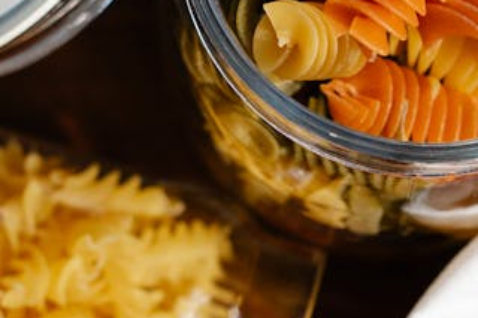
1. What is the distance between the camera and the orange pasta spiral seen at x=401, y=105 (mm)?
392 mm
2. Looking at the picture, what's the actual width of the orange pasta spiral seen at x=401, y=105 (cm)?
1.5 cm
